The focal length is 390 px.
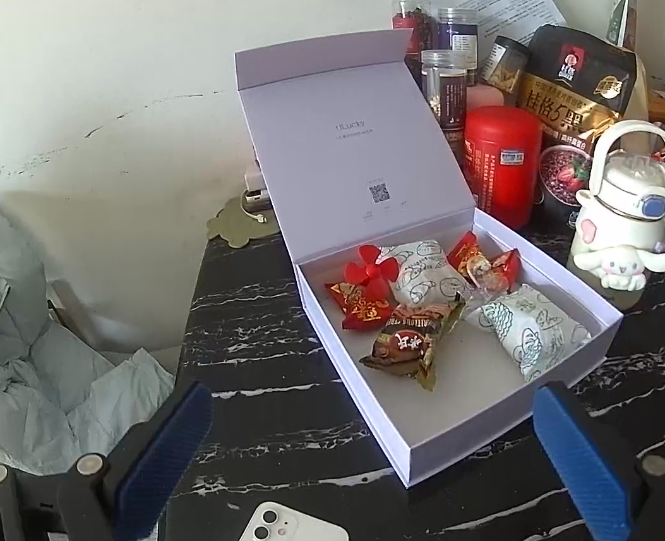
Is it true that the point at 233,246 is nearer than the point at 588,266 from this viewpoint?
No

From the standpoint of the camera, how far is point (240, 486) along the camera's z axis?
10.32 inches

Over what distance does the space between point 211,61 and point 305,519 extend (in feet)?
1.967

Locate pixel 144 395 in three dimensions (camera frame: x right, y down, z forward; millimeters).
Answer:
(-349, 226, 629)

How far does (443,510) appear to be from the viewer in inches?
8.91

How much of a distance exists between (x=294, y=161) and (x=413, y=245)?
0.512 ft

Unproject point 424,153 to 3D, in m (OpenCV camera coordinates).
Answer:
(0.107, -0.137, 0.433)

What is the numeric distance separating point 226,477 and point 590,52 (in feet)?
1.976

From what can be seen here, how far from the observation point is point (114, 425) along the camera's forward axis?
0.562 m

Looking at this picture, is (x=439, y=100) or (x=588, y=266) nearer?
(x=588, y=266)

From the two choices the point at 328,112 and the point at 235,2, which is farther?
the point at 235,2

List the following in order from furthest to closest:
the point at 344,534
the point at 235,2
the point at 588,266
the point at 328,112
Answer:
the point at 235,2 > the point at 328,112 > the point at 588,266 > the point at 344,534

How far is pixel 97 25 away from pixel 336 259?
1.801ft

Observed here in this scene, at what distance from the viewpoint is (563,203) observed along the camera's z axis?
0.443 metres

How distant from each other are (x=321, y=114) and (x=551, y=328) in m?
0.334

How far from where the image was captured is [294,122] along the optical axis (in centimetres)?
41.9

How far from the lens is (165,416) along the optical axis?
8.8 centimetres

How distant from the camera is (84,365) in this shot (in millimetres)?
669

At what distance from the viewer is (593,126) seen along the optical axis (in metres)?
0.378

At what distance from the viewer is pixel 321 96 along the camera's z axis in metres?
0.432

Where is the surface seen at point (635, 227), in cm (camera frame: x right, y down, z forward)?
(27.1, -3.8, 27.0)

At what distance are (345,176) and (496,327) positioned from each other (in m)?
0.221

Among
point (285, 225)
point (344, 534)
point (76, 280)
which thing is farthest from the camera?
point (76, 280)
